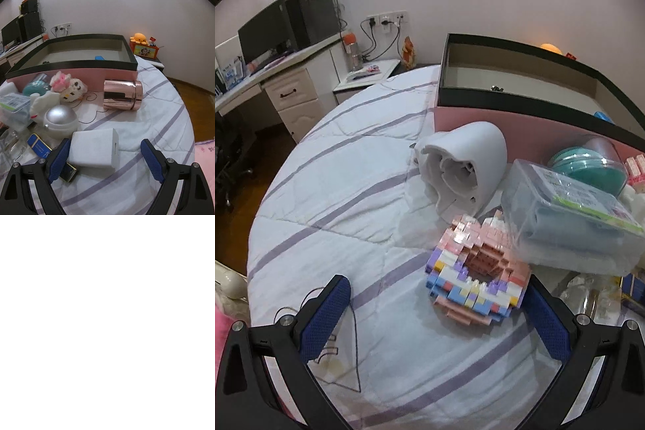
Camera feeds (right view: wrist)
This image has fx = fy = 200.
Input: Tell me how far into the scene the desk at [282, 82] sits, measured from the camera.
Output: Approximately 0.615 m.
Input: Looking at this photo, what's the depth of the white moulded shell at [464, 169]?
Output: Approximately 0.115 m.
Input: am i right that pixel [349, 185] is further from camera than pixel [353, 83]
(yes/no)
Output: No.
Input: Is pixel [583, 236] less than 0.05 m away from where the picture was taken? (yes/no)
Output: No.
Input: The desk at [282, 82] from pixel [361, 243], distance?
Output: Approximately 1.043 m.
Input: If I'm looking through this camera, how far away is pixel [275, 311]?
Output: Approximately 0.095 m.
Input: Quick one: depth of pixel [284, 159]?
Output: Approximately 1.234 m.
